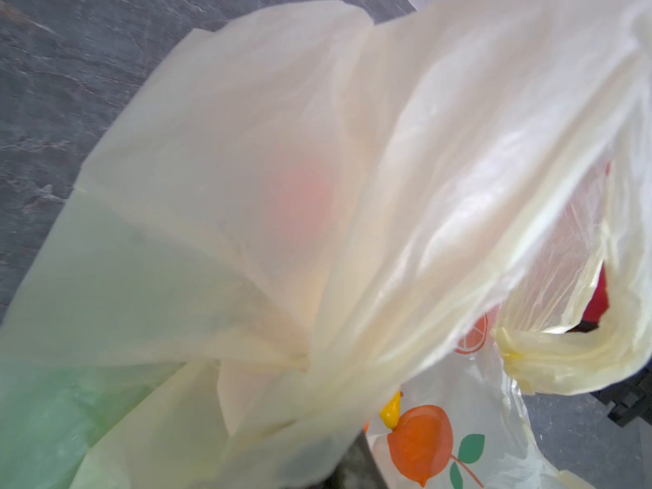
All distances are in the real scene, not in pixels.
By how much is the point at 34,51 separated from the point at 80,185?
0.10 metres

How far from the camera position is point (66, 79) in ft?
0.65

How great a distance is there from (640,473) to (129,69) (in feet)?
3.20

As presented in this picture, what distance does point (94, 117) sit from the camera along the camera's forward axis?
0.20 meters

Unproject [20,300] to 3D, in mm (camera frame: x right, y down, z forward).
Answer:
(-190, 32, 173)

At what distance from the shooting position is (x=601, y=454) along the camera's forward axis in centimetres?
46.9

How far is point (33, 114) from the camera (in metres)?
0.19

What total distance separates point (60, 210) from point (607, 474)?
2.650 ft

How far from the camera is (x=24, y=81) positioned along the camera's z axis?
18.6cm

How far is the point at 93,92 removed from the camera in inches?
8.03

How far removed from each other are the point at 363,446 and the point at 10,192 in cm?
24.8

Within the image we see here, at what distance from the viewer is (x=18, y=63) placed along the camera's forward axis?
18.6 cm

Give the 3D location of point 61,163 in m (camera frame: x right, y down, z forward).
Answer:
(-0.183, -0.053, 0.189)

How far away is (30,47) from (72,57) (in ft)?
0.07

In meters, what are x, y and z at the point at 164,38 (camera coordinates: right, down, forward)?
(-0.142, -0.170, 0.235)

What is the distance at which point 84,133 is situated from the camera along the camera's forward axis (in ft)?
0.65

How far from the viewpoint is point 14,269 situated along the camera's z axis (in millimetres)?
170

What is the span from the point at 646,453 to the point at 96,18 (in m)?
1.05
